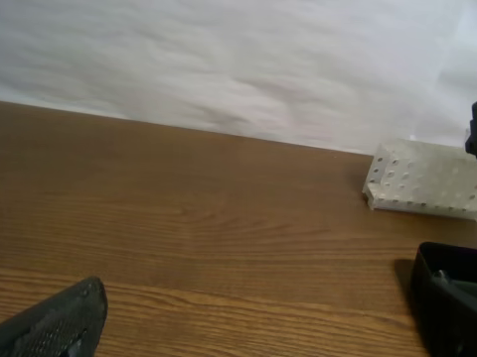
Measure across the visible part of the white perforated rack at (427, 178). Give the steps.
Physical size ≈ 10.3 cm
Edges: (432, 213), (440, 145)
Size in pixels = sqrt((440 - 432)^2 + (213 - 145)^2) = 68 px
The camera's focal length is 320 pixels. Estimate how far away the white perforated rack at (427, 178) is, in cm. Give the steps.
Depth = focal length * physical size / size in pixels = 320 * 10.3 / 68 = 48.5 cm
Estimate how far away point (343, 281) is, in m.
0.345
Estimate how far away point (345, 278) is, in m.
0.350
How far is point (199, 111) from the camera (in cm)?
62.0
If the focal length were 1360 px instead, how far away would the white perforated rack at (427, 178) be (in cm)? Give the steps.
Depth = focal length * physical size / size in pixels = 1360 * 10.3 / 68 = 206.0 cm
